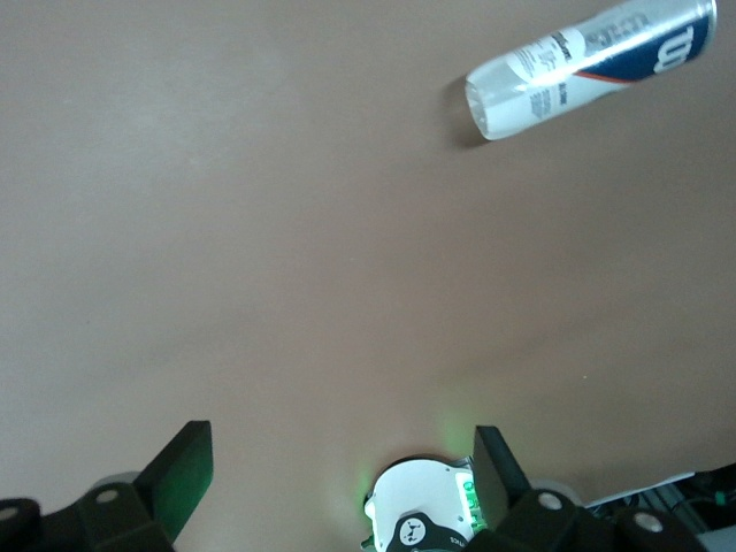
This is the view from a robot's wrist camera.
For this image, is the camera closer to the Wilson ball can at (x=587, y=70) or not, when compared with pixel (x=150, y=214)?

Yes.

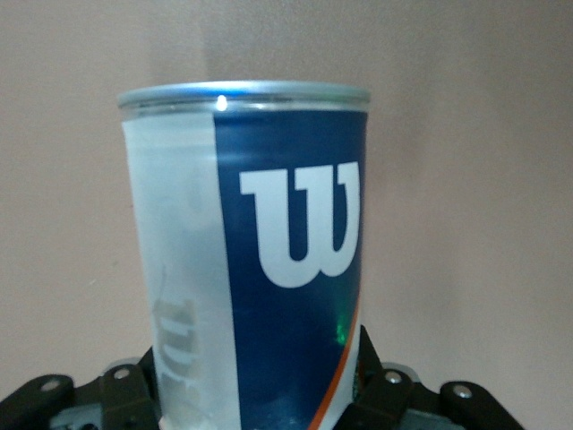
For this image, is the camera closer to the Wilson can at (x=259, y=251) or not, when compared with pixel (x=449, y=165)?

Yes.

